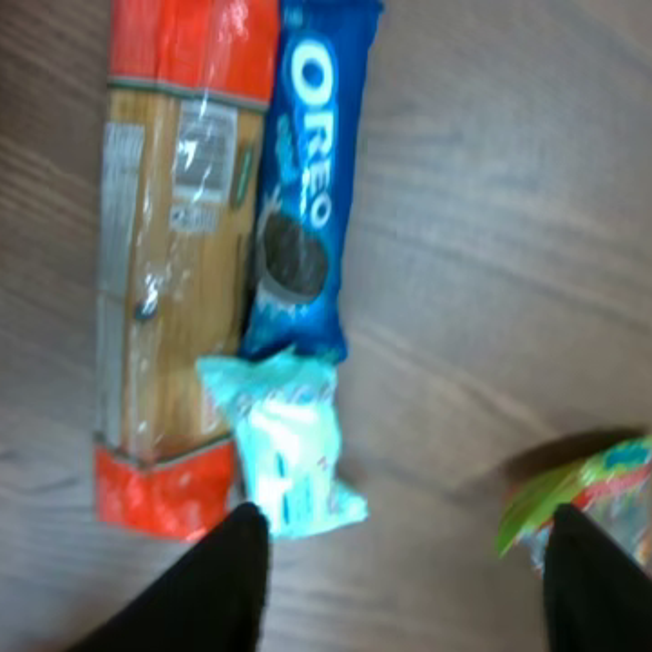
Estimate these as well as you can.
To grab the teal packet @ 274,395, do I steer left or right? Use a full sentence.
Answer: Horizontally, the teal packet @ 274,395 is offset from the gripper to the left.
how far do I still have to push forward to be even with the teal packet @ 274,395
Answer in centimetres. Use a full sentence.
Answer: The gripper's remaining advance to be level with the teal packet @ 274,395 is 18.8 centimetres.
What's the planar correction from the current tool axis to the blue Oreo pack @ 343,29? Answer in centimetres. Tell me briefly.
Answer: It's 2.6 centimetres left and 7.6 centimetres up.
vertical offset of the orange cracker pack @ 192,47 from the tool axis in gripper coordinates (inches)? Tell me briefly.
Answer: You'd move 2.7 inches up.
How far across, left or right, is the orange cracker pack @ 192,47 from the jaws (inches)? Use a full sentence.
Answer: The TCP must translate sideways to align with the orange cracker pack @ 192,47, by 3.6 inches left.
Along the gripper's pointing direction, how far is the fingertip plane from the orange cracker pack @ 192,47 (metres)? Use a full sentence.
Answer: Ignoring sideways offset, the orange cracker pack @ 192,47 is ahead of the fingertips along the gripper's pointing direction by 0.218 metres.
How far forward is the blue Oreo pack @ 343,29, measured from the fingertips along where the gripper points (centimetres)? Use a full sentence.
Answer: In the gripper's forward direction, the gap from the tips to the blue Oreo pack @ 343,29 measures 24.5 centimetres.
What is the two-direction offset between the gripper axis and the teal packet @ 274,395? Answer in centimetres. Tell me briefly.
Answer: Move 6.4 centimetres left and 9.4 centimetres down.
